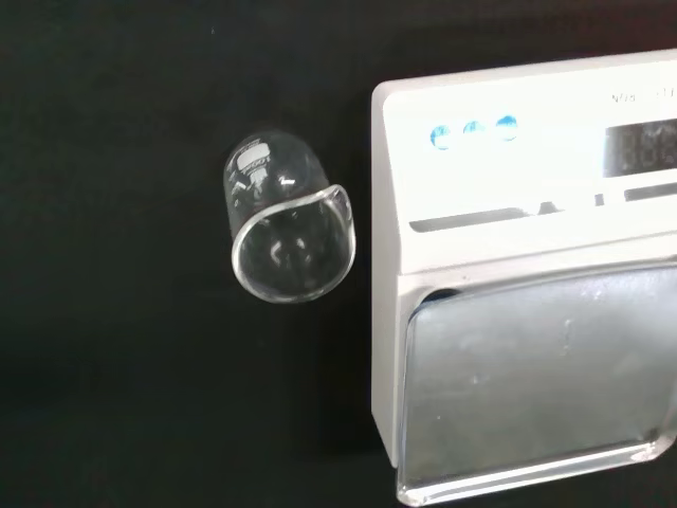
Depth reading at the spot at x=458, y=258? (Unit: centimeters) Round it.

31

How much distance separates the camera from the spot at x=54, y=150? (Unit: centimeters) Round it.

30

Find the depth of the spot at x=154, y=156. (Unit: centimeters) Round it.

31

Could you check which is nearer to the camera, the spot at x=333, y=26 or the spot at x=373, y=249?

spot at x=333, y=26

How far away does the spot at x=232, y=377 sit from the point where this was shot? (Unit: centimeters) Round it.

40

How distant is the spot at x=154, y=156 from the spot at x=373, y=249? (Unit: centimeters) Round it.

12

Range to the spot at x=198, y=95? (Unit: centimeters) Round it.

30

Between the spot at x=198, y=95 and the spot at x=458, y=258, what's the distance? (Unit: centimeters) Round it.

15

